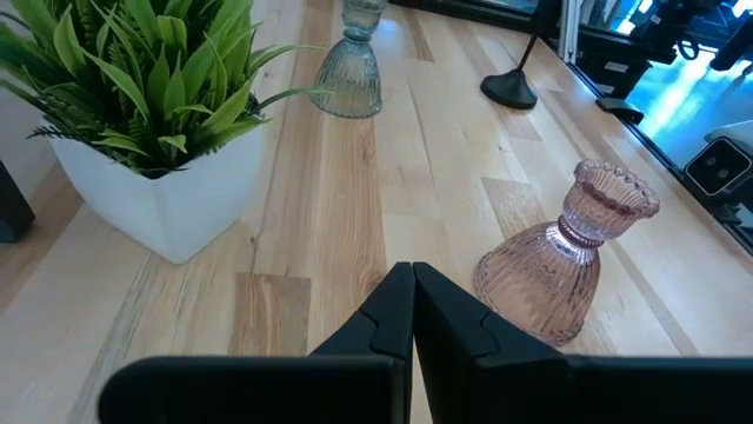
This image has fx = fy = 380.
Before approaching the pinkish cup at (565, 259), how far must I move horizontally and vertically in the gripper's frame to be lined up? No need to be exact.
Right: 9 centimeters, down: 4 centimeters

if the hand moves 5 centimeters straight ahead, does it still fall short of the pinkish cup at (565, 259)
Yes

